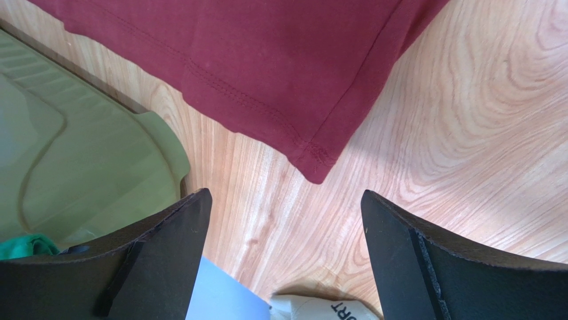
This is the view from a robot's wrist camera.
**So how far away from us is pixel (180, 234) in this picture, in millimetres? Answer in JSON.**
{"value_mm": 108}

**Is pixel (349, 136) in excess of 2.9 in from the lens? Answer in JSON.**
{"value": true}

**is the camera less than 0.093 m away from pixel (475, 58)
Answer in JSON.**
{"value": false}

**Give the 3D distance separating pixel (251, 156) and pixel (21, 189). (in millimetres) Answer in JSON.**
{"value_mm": 148}

